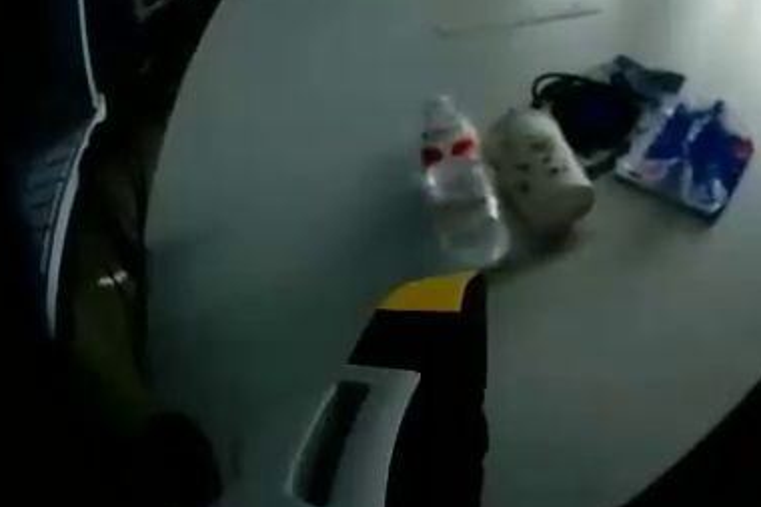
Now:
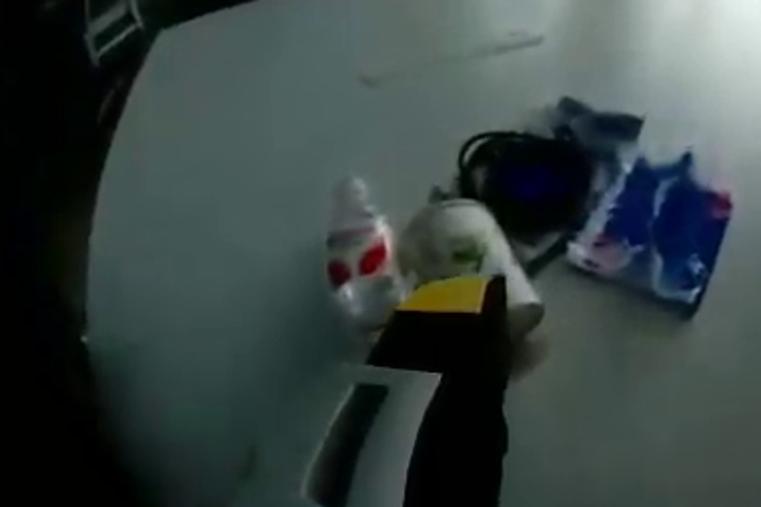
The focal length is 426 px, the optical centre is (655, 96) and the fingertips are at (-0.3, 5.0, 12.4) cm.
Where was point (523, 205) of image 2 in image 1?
[582, 129]
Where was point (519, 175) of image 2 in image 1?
[580, 107]
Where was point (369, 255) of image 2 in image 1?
[458, 144]
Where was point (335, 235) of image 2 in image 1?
[428, 131]
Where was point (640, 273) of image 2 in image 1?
[673, 186]
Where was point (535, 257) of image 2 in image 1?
[590, 165]
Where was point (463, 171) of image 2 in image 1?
[535, 98]
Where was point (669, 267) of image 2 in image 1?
[697, 185]
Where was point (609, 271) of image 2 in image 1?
[649, 182]
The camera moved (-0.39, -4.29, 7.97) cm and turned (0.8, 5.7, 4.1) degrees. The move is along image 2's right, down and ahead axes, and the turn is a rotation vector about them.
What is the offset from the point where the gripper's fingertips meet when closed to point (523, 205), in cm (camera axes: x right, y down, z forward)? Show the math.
Match in image 1: (582, 129)
Lens distortion: too large to triangulate
Depth by eye ≈ 31.8 cm
Right of the camera ≈ -10.4 cm
Down from the camera ≈ 8.6 cm
Offset = (right, down, depth) − fingertips = (-10.4, 8.6, 31.8) − (-0.3, 5.0, 12.4) = (-10.1, 3.6, 19.4) cm
If I closed now, would that point be between the fingertips? no
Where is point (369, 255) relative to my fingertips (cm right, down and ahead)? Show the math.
Match in image 1: (458, 144)
Lens distortion: too large to triangulate
Depth by eye ≈ 19.7 cm
Right of the camera ≈ -16.9 cm
Down from the camera ≈ 9.4 cm
Offset = (right, down, depth) − fingertips = (-16.9, 9.4, 19.7) − (-0.3, 5.0, 12.4) = (-16.6, 4.4, 7.3) cm
If I closed now, would that point be between the fingertips? no
